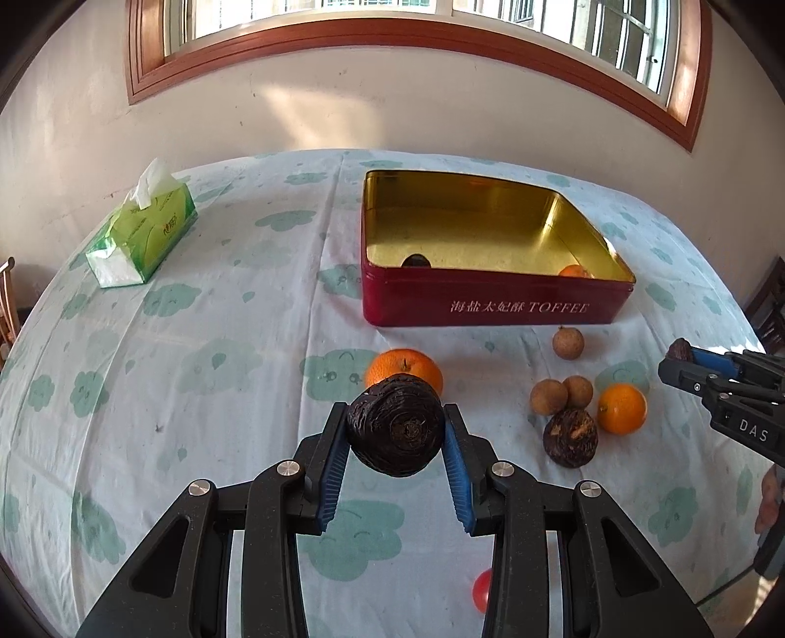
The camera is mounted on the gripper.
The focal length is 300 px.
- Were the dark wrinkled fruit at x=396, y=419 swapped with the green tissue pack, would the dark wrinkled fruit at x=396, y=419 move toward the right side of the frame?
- no
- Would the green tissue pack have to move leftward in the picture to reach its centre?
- no
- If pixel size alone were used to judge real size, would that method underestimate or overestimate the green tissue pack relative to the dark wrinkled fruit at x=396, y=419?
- underestimate
